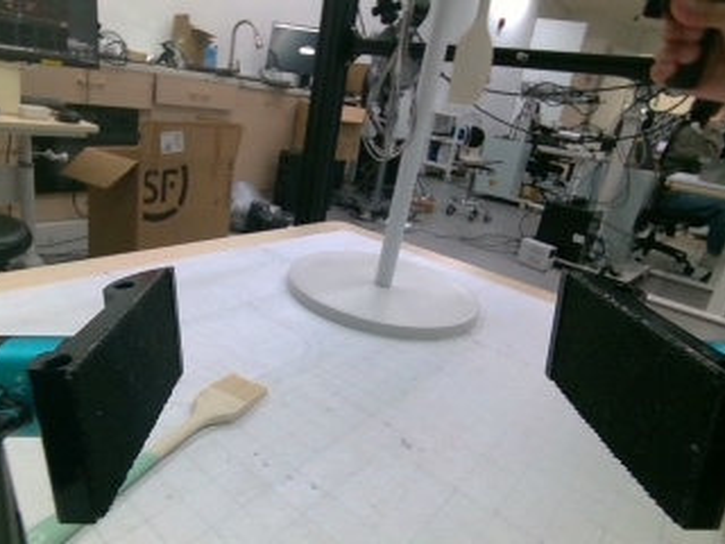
Measured from the camera, the spot at (327, 363) is 38.8 cm away.
Measured from the camera, the spot at (467, 277) is 66.7 cm away.
Measured from the camera, the spot at (130, 139) is 261.9 cm away.
